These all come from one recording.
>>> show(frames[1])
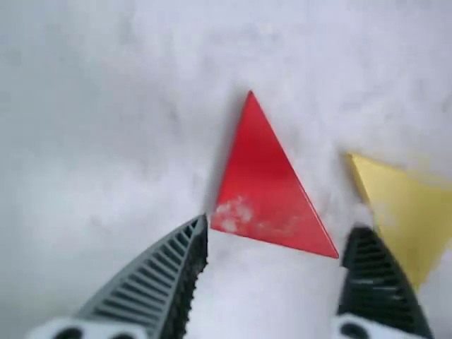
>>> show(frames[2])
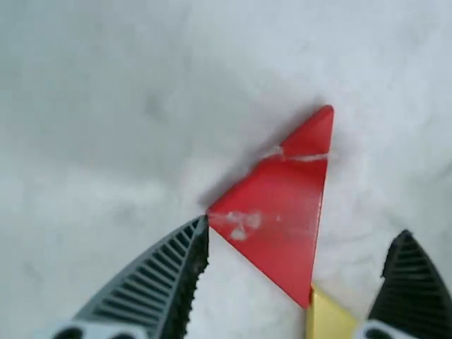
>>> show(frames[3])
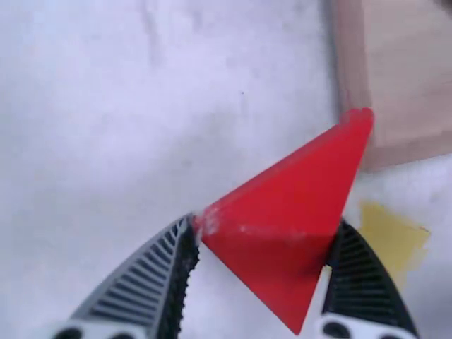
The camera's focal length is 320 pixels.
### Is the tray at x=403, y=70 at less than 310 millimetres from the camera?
yes

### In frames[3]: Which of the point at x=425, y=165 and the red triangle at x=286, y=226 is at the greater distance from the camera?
the point at x=425, y=165

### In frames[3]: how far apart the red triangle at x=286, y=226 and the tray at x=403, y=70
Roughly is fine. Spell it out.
ninety-six millimetres

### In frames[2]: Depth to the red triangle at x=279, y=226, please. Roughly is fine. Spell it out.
one hundred forty-four millimetres

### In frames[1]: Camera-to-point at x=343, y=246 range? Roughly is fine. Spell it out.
one hundred sixty-seven millimetres

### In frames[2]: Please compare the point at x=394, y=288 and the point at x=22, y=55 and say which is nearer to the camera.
the point at x=394, y=288

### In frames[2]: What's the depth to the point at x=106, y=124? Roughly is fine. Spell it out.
one hundred twenty-nine millimetres

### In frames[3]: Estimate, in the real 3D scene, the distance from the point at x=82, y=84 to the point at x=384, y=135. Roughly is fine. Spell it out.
one hundred forty-eight millimetres

